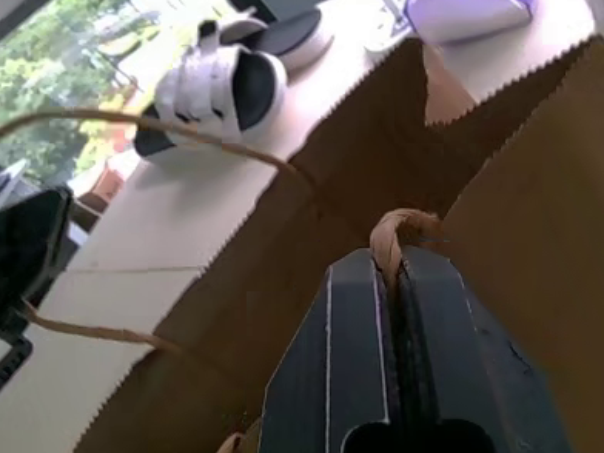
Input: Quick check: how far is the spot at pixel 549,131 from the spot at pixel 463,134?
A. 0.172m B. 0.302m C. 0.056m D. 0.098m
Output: C
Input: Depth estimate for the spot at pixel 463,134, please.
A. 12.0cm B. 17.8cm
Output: B
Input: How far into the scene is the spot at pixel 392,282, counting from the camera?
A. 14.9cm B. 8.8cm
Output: B
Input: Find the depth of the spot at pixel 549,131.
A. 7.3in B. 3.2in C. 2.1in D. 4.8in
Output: D
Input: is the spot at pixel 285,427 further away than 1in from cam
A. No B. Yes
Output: B
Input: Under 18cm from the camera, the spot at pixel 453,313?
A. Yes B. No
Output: A
